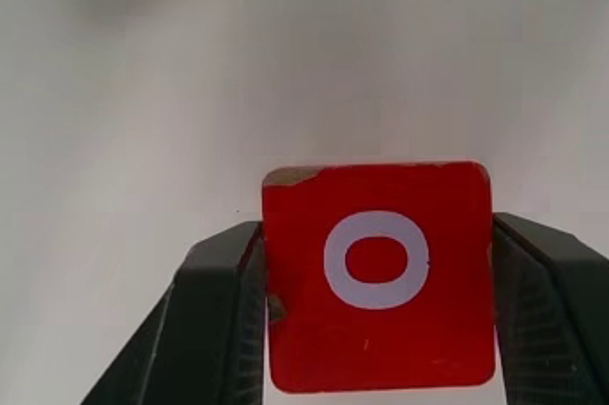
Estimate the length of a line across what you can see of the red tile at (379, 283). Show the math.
True size ≈ 3.2 cm
Endpoints: (374, 166), (385, 390)
Size in pixels = sqrt((385 - 374)^2 + (390 - 166)^2) = 224 px
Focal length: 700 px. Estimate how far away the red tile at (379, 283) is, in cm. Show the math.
Distance from the camera = focal length * true size / size in pixels = 700 * 3.2 / 224 = 10.0 cm
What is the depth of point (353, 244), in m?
0.097
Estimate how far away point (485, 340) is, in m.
0.099
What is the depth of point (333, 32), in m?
0.140
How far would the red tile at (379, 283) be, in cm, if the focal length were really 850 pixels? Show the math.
Distance from the camera = focal length * true size / size in pixels = 850 * 3.2 / 224 = 12.1 cm
